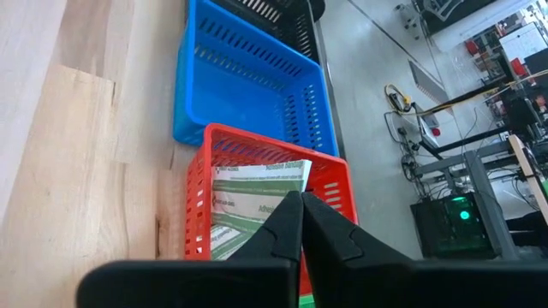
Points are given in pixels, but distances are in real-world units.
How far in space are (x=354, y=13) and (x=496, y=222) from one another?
2478mm

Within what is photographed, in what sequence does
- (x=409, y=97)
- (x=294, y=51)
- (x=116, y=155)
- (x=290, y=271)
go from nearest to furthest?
(x=290, y=271) < (x=116, y=155) < (x=294, y=51) < (x=409, y=97)

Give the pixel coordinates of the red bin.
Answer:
[256,185]

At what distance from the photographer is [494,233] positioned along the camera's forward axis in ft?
6.57

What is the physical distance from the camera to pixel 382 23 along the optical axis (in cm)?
350.4

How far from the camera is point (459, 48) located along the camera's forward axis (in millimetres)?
4553

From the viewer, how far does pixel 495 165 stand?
2511 mm

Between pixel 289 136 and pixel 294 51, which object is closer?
pixel 294 51

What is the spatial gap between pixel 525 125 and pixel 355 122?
151.5 centimetres

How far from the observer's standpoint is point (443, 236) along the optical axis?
2.23 meters

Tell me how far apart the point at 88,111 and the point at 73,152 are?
3.1 centimetres

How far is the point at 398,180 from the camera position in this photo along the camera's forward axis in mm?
2444

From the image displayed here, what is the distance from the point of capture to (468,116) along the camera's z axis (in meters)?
3.55

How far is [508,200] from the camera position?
8.014 ft

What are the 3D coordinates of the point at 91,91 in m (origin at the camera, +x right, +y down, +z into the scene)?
(-0.129, -0.044, 0.193)

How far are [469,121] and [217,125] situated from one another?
421.0cm

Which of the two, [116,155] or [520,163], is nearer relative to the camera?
[116,155]

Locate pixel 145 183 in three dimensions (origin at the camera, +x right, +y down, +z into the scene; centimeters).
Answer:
(-9.2, 2.1, 19.7)
